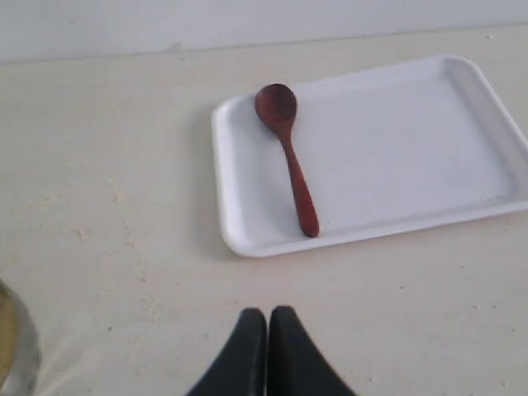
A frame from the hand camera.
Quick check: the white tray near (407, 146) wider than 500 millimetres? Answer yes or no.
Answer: no
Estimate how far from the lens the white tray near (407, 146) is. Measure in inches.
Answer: That's 16.9 inches.
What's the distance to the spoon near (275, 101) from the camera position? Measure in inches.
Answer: The camera is 18.6 inches from the spoon near (275, 101).
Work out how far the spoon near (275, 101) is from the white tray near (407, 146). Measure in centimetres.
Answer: Just about 13.4 centimetres.
